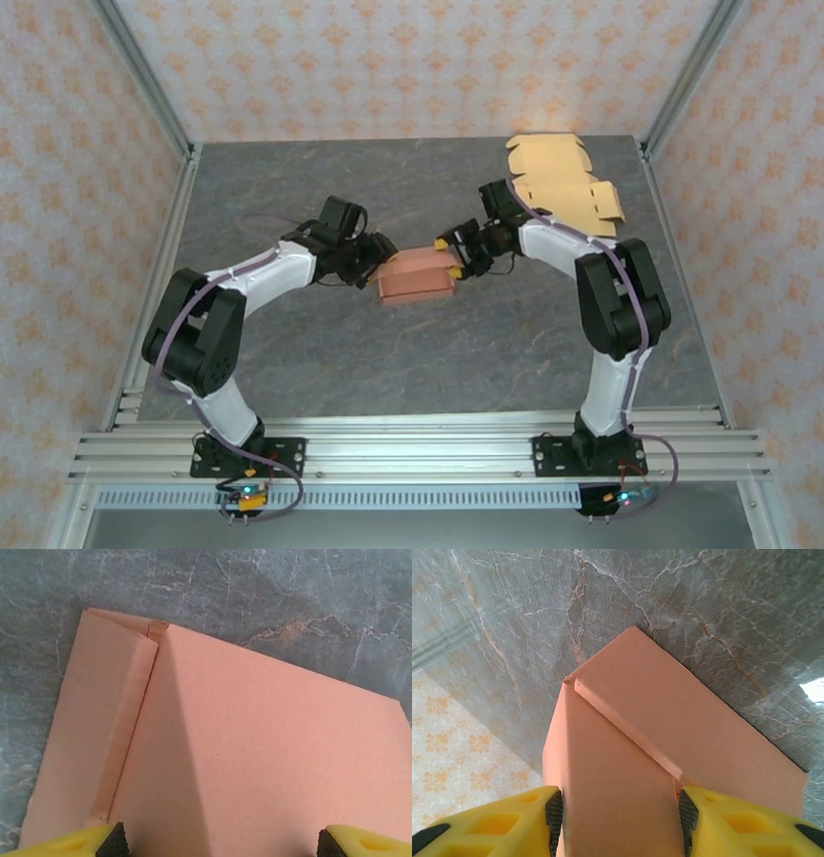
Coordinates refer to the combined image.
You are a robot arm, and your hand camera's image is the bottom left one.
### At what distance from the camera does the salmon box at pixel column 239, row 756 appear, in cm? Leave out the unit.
9.7

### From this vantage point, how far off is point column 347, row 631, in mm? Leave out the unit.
213

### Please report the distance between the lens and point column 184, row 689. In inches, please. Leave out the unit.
3.8

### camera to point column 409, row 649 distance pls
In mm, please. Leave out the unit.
264

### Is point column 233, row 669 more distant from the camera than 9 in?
No

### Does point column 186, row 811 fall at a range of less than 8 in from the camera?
Yes

